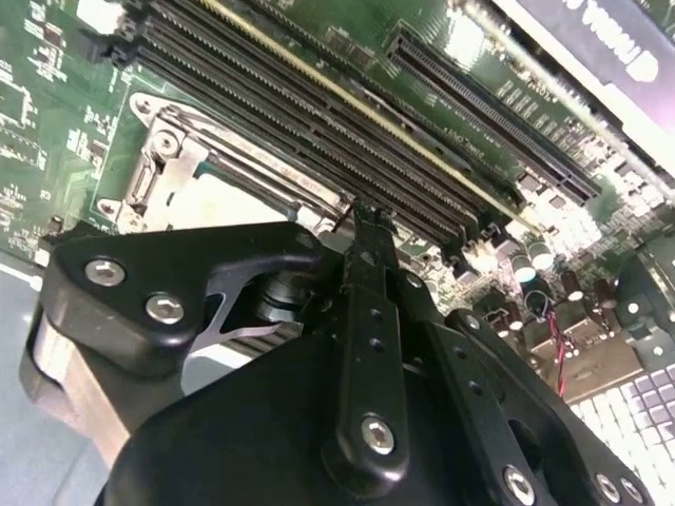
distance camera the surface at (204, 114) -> Approx. 14.6 centimetres.
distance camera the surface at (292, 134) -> Approx. 14.8 centimetres.
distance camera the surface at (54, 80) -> Approx. 14.4 centimetres.
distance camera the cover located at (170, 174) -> Approx. 15.8 centimetres.
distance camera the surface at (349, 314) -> Approx. 8.7 centimetres.
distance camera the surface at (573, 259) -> Approx. 17.6 centimetres.
